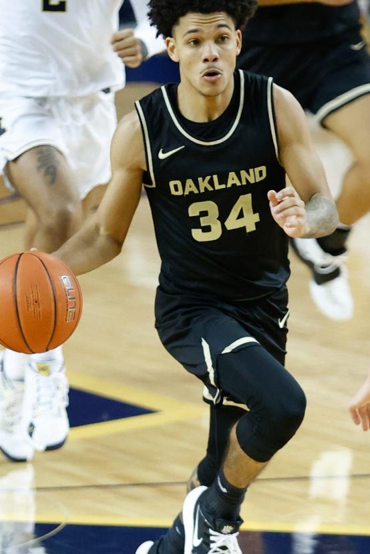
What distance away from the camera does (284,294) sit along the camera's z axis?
9.10 m

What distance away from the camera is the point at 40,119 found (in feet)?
38.7

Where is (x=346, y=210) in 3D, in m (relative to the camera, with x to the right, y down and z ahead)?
(0.61, -0.25, 13.48)

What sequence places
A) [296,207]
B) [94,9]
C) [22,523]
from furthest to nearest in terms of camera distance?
[94,9] > [22,523] > [296,207]

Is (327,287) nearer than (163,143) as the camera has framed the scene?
No

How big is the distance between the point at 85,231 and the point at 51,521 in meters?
1.32

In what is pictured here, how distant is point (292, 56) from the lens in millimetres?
13634

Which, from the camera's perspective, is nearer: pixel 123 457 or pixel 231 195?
pixel 231 195

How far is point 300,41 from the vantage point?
44.6 feet

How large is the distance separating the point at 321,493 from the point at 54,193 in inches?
55.5

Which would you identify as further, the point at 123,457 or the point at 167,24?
the point at 123,457

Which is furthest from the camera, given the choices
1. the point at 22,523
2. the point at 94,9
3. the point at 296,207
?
the point at 94,9

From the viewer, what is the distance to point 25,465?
36.6 ft

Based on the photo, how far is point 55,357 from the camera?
36.7 feet

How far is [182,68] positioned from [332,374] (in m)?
4.30

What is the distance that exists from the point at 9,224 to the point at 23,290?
880 centimetres

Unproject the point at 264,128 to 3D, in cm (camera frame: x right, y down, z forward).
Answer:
(20, -37, 879)

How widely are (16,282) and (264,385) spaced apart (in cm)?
88

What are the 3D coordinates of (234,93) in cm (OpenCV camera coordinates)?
(12, -46, 887)

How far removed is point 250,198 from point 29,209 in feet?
9.00

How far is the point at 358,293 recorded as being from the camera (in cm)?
1500

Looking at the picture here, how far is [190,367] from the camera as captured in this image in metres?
8.67

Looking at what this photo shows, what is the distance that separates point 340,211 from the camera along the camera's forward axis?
44.3ft
